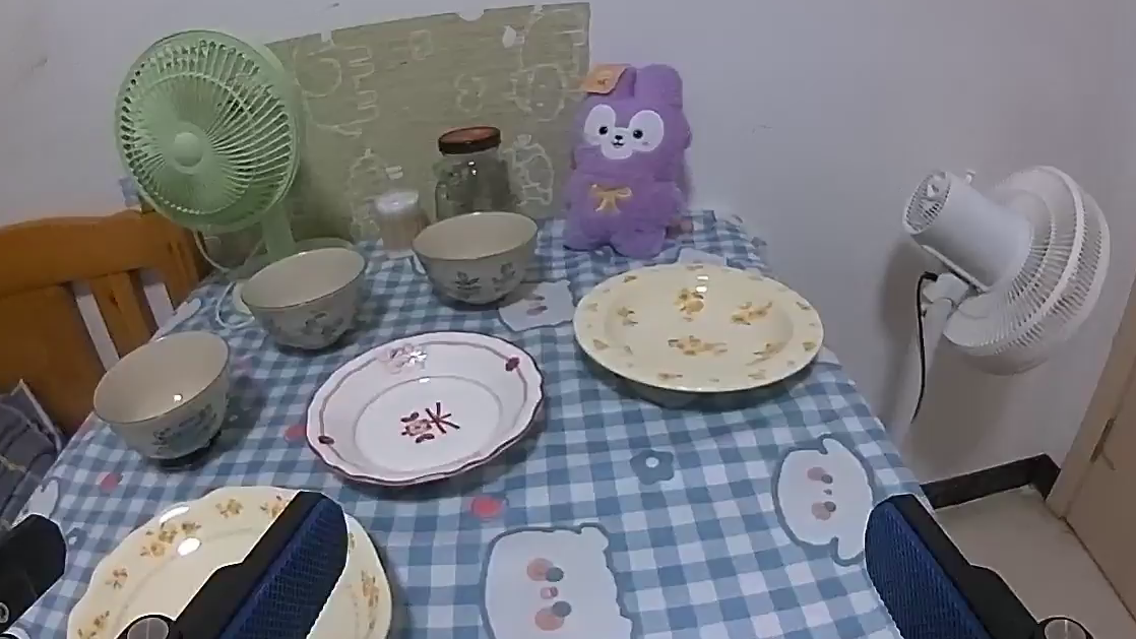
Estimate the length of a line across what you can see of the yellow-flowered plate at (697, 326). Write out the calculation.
Actual size ≈ 20.2 cm
Edges: (574, 328), (822, 328)
Apparent size = 822 - 574 = 248 px
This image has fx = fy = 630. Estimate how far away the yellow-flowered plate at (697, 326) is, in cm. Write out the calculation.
Depth = focal length * actual size / apparent size = 630 * 20.2 / 248 = 51.3 cm
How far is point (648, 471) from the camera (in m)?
0.398
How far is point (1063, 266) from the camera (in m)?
0.580
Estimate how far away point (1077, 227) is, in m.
0.573
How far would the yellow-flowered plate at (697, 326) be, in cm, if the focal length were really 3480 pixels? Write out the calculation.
Depth = focal length * actual size / apparent size = 3480 * 20.2 / 248 = 283.5 cm
